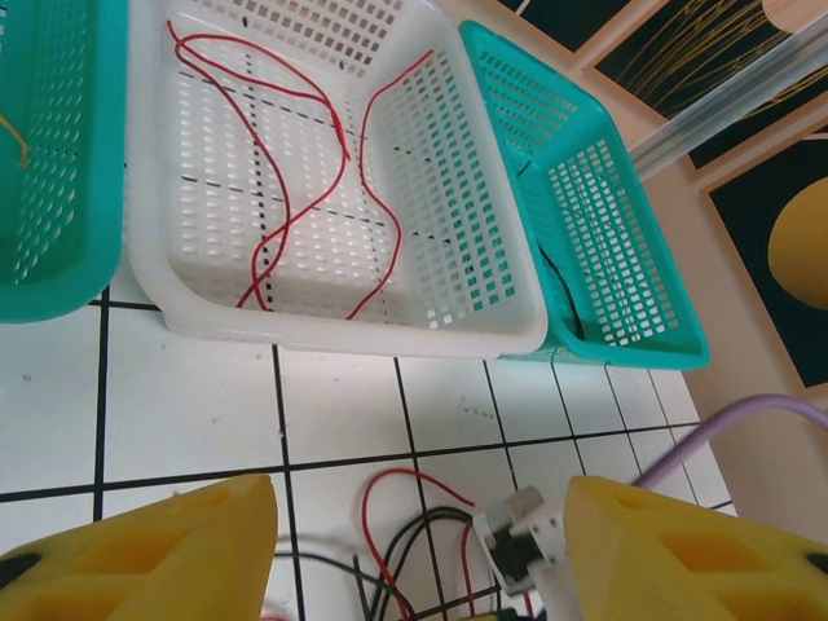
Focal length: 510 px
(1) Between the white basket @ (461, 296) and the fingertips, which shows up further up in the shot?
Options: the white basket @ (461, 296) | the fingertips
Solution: the white basket @ (461, 296)
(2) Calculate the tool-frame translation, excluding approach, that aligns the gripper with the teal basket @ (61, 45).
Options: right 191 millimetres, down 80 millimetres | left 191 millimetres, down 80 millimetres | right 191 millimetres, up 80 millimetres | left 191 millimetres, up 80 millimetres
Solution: left 191 millimetres, up 80 millimetres
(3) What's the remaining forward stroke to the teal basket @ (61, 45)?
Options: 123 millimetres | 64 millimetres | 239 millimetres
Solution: 239 millimetres
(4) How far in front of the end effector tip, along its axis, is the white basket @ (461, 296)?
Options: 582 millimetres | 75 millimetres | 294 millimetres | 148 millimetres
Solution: 294 millimetres
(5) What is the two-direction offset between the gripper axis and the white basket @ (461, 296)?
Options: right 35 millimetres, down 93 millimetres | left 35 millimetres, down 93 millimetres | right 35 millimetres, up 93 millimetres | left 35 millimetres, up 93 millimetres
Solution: right 35 millimetres, down 93 millimetres
